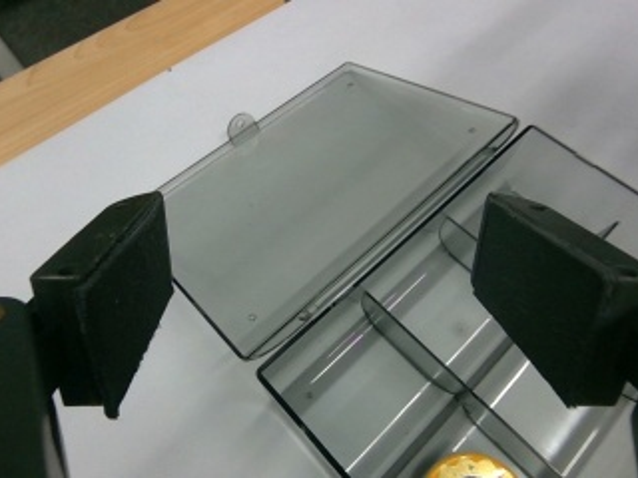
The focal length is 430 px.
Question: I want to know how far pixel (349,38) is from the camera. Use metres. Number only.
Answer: 0.320

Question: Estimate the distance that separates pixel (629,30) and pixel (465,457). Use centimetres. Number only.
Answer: 33.5

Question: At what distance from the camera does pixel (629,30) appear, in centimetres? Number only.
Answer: 33.4

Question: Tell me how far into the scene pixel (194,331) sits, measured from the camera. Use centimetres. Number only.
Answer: 21.1

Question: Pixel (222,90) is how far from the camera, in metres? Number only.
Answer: 0.290

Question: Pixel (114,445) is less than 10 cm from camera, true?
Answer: no

